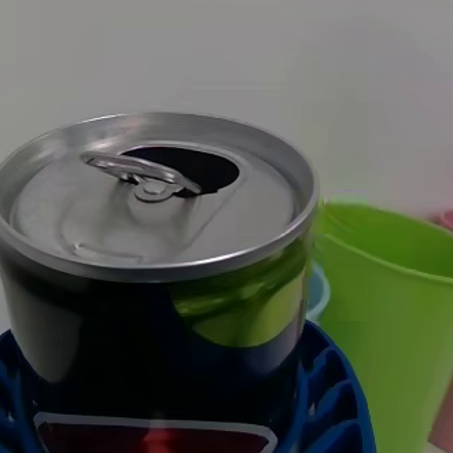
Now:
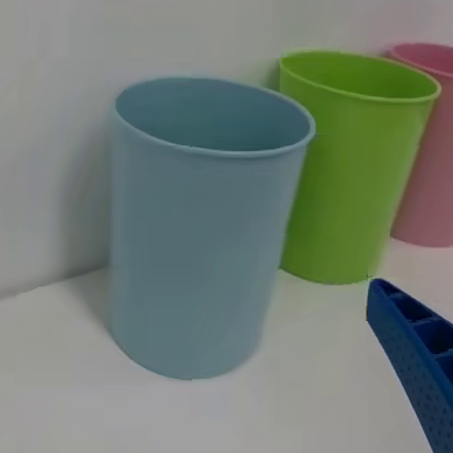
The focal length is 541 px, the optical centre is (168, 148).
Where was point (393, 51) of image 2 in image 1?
[444, 217]
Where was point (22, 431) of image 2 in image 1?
out of view
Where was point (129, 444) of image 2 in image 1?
out of view
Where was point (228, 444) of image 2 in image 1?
out of view
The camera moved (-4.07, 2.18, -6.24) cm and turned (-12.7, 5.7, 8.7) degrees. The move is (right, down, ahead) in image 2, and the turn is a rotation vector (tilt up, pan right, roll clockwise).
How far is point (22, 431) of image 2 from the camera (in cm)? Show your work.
Match in image 1: out of view, so can't triangulate
Depth by eye ≈ 41.0 cm
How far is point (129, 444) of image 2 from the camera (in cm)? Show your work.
Match in image 1: out of view, so can't triangulate
Depth by eye ≈ 40.7 cm
